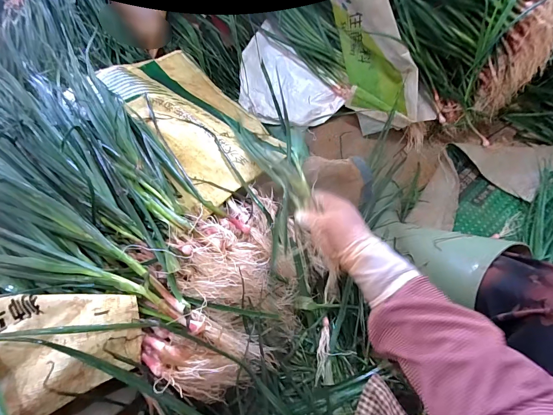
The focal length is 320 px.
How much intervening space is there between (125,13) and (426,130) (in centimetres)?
79.0

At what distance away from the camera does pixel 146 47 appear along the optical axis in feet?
2.553

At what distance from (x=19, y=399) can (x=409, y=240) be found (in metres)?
0.524

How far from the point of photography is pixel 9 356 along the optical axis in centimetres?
32.2

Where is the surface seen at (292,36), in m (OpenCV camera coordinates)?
(0.041, -0.439, 0.815)

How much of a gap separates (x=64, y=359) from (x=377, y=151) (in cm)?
70.7

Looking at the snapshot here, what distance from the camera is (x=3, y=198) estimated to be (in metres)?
0.405

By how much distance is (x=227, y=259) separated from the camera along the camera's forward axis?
417 millimetres

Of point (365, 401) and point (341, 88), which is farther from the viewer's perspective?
point (341, 88)

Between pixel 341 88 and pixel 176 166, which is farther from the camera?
pixel 341 88

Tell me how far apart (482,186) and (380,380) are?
19.46 inches

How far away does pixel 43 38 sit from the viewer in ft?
2.394

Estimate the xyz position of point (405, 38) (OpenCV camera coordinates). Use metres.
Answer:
(0.258, -0.338, 0.637)

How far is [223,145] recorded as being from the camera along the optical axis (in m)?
0.541

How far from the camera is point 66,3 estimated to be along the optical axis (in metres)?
0.752

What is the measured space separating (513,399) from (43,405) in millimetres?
409

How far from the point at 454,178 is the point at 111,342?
2.320ft

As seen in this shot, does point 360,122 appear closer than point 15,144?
No

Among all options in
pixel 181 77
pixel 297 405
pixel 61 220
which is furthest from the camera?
pixel 181 77

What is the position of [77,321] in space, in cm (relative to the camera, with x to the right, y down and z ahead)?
(-21.2, 12.2, 33.9)

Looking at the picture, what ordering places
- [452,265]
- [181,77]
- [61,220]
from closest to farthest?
1. [61,220]
2. [452,265]
3. [181,77]

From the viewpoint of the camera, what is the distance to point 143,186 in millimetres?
440

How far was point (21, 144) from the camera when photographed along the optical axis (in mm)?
465
